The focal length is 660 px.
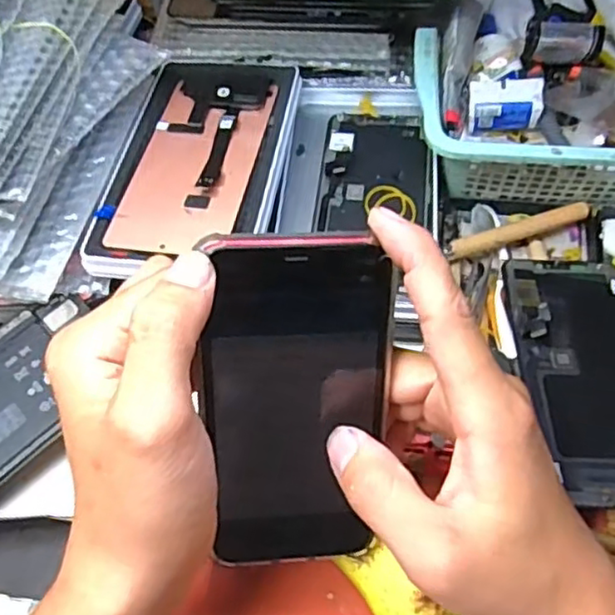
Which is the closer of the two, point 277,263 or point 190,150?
point 277,263

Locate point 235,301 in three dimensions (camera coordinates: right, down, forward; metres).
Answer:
(-0.027, -0.002, 0.244)

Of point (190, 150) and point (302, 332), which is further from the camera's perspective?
point (190, 150)

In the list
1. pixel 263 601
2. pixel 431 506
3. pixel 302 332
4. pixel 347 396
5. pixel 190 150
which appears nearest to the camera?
pixel 431 506

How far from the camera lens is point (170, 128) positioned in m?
0.425

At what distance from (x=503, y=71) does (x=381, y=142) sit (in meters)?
0.103

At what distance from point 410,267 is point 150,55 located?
0.265 metres

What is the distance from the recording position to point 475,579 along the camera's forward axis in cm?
22.4

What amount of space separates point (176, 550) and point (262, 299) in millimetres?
93

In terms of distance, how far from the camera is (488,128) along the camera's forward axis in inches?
17.48

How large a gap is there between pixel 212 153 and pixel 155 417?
243 mm

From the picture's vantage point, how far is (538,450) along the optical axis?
0.793 ft

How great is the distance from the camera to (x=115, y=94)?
1.292ft

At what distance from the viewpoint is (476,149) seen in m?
0.397

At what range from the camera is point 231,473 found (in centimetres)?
27.2

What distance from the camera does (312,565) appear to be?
0.333 m

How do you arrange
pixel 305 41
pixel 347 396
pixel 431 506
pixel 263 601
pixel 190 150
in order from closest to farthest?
pixel 431 506 < pixel 347 396 < pixel 263 601 < pixel 190 150 < pixel 305 41

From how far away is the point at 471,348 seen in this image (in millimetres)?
233

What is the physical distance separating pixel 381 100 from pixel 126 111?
0.176 metres

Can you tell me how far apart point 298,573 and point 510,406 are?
0.158 m

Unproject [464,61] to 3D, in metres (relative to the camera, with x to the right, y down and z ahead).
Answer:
(0.106, -0.167, 0.444)

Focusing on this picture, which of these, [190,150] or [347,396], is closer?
[347,396]

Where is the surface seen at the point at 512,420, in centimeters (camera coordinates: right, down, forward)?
(7.3, 4.0, 23.3)
